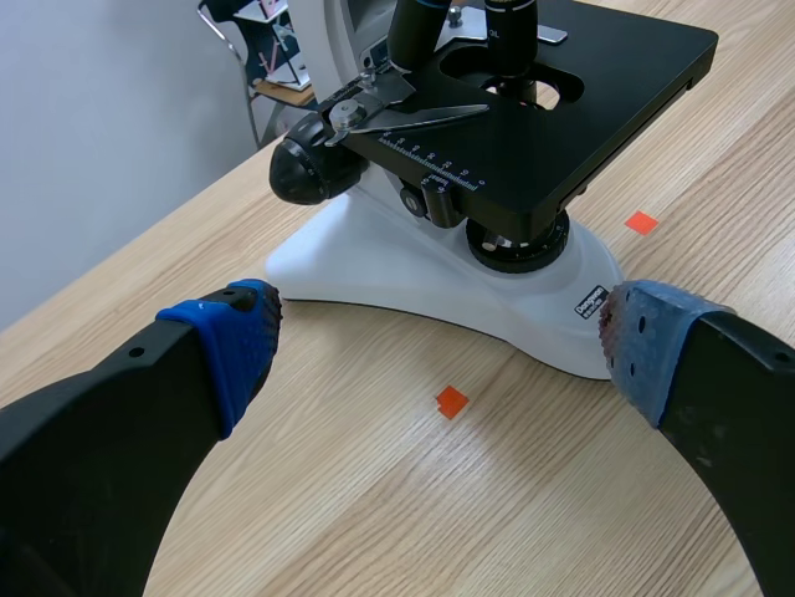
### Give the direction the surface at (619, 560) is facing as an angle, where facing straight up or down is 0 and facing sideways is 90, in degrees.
0°.

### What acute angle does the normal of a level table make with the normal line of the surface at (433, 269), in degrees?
32°.

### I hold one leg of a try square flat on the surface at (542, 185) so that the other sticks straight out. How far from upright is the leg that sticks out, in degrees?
3°.

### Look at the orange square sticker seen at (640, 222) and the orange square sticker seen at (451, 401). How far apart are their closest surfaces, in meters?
0.195m.

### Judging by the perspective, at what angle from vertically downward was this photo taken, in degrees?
37°.

